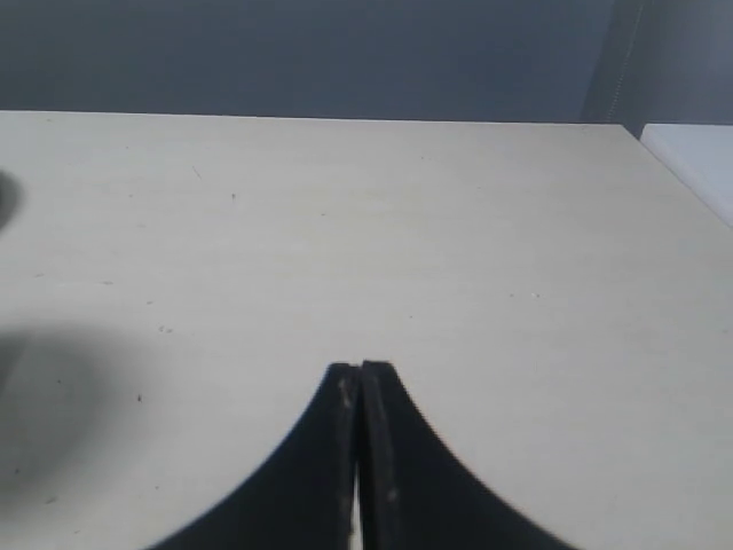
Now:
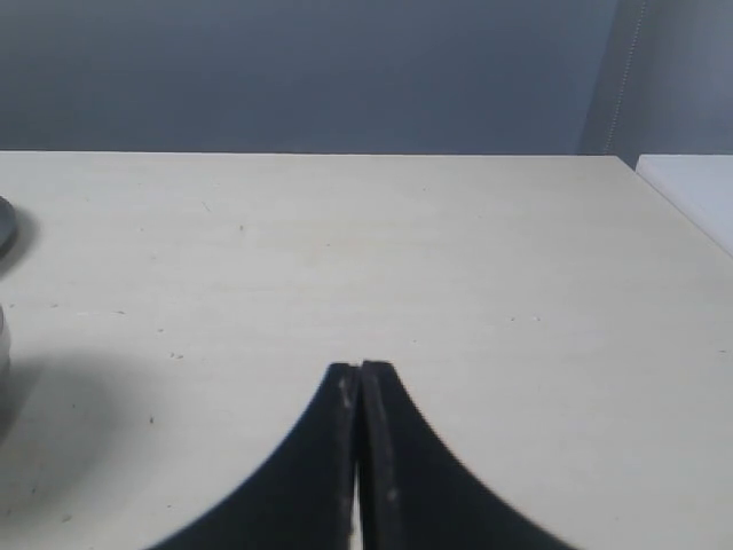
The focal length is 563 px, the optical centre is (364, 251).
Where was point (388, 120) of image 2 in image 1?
[386, 83]
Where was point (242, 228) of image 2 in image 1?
[233, 196]
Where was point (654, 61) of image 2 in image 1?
[663, 25]
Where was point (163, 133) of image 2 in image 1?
[152, 92]
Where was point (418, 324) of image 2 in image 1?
[414, 301]
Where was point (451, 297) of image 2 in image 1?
[449, 272]
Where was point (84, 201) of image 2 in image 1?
[69, 164]
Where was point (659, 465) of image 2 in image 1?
[656, 450]
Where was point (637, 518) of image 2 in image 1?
[633, 505]
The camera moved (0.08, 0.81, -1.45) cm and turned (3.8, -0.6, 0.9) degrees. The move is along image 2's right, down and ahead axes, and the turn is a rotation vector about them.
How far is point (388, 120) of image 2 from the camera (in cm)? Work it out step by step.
Same point in image 1: (386, 83)
Lens distortion: small
Corrected for the turn = (386, 83) rotated by (-3.8, 0.6, -0.9) degrees = (389, 123)
Disparity in y = 123 - 120 = 3 px, too small to triangulate
Depth ~ 89.1 cm
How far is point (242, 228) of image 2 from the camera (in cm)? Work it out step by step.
Same point in image 1: (233, 196)
Lens distortion: small
Corrected for the turn = (233, 196) rotated by (-3.8, 0.6, -0.9) degrees = (239, 236)
Disparity in y = 236 - 228 = 8 px, too small to triangulate
Depth ~ 52.3 cm
